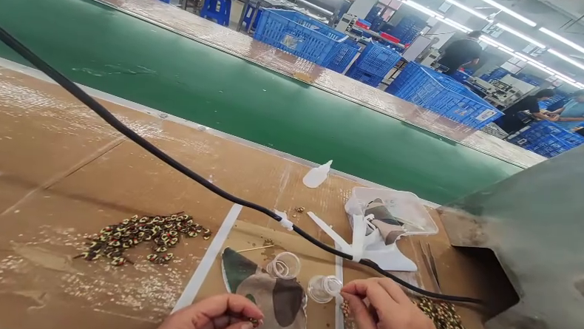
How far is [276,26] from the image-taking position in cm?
110.9

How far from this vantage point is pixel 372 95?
1132mm

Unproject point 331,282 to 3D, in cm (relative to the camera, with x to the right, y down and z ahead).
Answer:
(5.4, 20.6, 33.3)

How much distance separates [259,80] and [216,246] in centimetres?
68.4

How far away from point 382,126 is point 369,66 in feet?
7.952

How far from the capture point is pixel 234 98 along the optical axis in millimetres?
642

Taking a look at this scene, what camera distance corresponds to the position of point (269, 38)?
1.168 m

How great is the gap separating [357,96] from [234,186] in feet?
2.870

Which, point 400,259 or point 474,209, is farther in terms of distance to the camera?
point 474,209

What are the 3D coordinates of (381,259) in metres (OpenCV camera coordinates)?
(0.152, 0.208, 0.410)

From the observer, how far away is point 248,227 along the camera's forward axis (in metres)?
0.373

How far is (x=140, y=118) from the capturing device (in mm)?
458

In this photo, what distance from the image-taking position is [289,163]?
51.5 cm

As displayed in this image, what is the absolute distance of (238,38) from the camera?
1107mm

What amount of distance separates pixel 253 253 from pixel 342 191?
0.245m

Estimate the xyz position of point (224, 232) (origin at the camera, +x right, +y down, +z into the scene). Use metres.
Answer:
(-0.096, 0.127, 0.355)

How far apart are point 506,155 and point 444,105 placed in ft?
1.621

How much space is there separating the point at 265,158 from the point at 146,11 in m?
1.084

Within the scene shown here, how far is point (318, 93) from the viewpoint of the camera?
89.6 cm

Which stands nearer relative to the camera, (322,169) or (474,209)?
(322,169)
